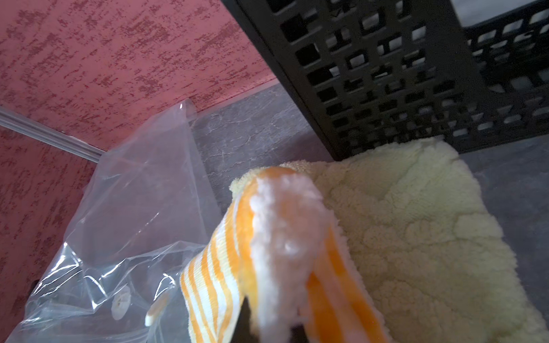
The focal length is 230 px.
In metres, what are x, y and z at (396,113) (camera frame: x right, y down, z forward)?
(0.111, -0.050, 0.206)

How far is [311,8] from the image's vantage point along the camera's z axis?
0.404ft

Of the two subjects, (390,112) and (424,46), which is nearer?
(424,46)

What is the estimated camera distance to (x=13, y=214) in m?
0.613

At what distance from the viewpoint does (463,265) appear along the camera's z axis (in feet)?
0.548

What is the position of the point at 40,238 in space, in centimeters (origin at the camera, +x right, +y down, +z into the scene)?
(-67.0, 17.8, 65.8)

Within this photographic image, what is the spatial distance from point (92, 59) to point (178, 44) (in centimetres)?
19.8

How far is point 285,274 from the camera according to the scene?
0.286 feet

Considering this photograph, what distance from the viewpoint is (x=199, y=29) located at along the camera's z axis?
15.78 inches

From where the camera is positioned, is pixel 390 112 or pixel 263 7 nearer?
pixel 263 7

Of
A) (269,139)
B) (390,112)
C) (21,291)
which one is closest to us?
(390,112)

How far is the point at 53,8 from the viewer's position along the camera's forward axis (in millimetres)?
367

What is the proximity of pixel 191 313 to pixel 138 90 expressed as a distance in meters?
0.555

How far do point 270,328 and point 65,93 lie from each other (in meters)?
0.746

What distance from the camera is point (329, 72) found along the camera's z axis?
0.166m

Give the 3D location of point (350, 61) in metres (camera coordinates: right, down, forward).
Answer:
(0.055, -0.075, 0.160)

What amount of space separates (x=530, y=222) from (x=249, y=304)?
0.293 metres

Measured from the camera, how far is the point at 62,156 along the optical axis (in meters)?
0.729

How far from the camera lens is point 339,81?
170 millimetres

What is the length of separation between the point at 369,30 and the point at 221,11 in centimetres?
32.9

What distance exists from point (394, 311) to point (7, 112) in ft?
3.138

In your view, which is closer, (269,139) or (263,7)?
(263,7)

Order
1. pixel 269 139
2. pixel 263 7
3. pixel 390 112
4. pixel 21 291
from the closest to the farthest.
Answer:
pixel 263 7 < pixel 390 112 < pixel 269 139 < pixel 21 291
